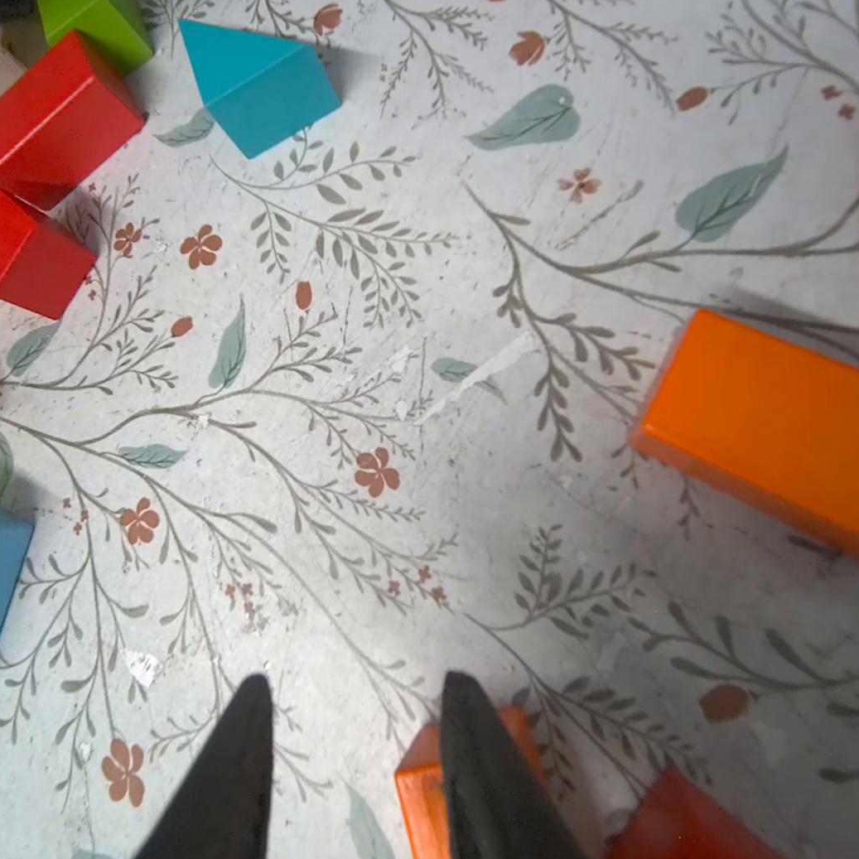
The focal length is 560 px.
(1) From the tips of the fingers, how far forward along the approach axis is the small orange block seen at [413, 809]? Reply in plain English.
Solution: 1.0 centimetres or so.
(2) Is the small orange block seen at [413, 809] leftwards compared to the claw? Answer yes or no.
Solution: No.
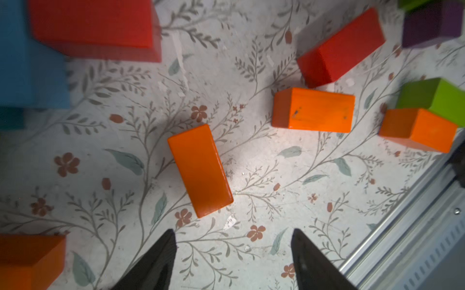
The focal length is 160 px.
(3) From the tips of the fingers, how far forward along the approach axis is the orange wooden brick? Reply in plain English.
Solution: 3.0 centimetres or so.
(4) Is the orange wooden brick leftwards compared to the claw? Answer yes or no.
Solution: Yes.
